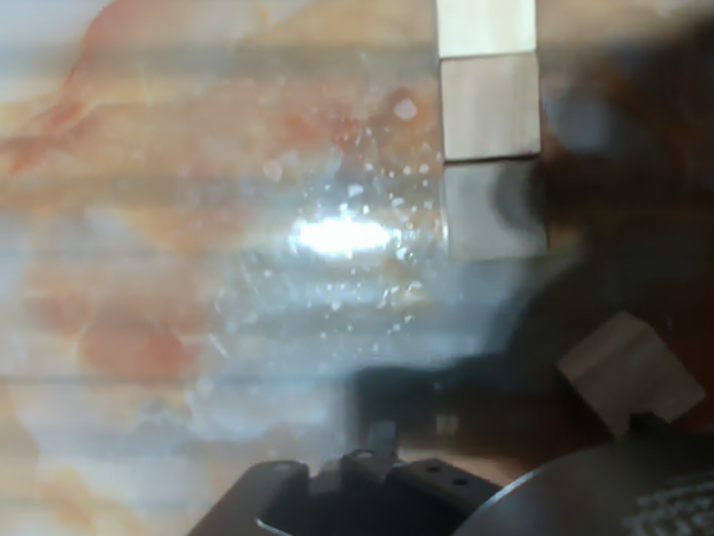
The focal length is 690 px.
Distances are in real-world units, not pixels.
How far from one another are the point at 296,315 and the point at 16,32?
13.9cm

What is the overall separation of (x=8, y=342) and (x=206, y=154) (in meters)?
0.10

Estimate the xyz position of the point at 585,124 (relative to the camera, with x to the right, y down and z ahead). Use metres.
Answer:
(0.078, -0.049, 0.232)

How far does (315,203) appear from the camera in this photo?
0.24 metres

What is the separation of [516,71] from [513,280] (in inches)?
2.83

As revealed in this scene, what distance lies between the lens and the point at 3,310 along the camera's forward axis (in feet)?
0.84

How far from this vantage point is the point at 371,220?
24.2 centimetres

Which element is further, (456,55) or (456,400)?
(456,400)

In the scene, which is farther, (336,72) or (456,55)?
(336,72)

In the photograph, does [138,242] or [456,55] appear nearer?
[456,55]

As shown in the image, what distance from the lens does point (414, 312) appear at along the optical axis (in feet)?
0.80

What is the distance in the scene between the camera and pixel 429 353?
9.56 inches

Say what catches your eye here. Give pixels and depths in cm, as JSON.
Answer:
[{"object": "turned block", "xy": [629, 370], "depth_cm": 20.8}]

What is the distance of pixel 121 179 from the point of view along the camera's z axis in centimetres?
24.9

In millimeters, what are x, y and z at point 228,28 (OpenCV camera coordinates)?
(-44, -83, 242)

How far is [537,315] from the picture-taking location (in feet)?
0.78

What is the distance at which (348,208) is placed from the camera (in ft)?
0.80

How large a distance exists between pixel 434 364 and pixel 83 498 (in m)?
0.14
